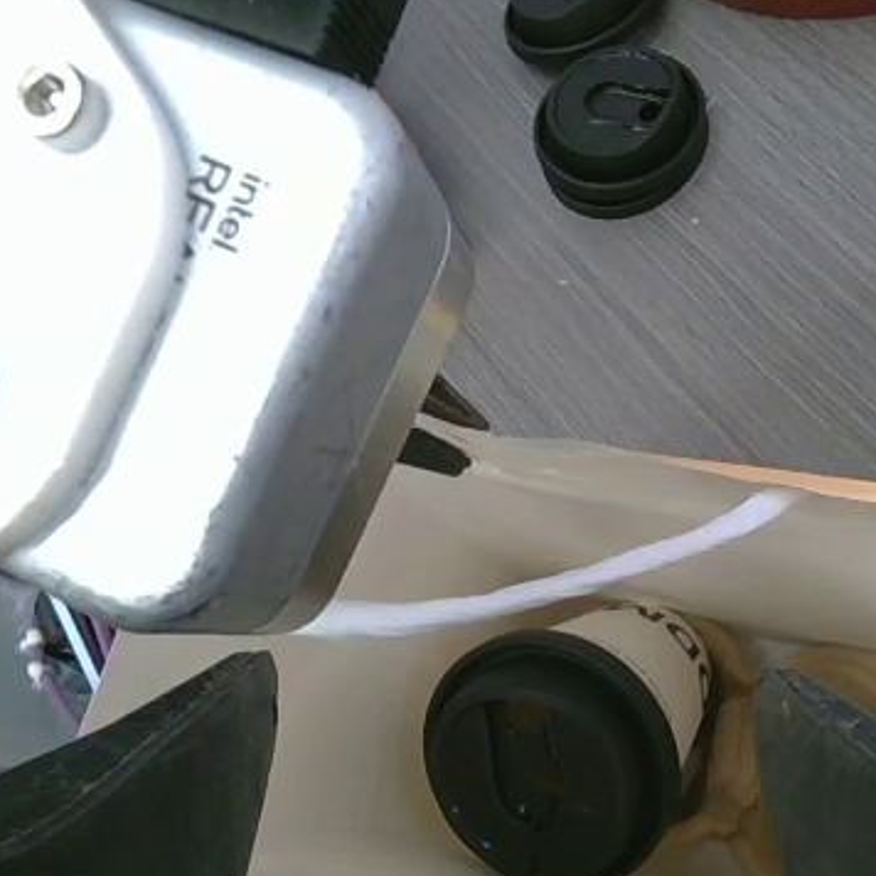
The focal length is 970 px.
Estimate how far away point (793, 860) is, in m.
0.128
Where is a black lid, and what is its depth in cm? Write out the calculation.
Position in the image: (626, 121)
Opposite edges: (535, 134), (707, 134)
Span in the image = 707 - 535 = 172 px
Physical span ≈ 8.7 cm
Depth = focal length · physical span / span in the image = 970 · 8.7 / 172 = 49.1 cm
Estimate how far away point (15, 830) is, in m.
0.082
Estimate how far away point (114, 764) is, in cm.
10.0
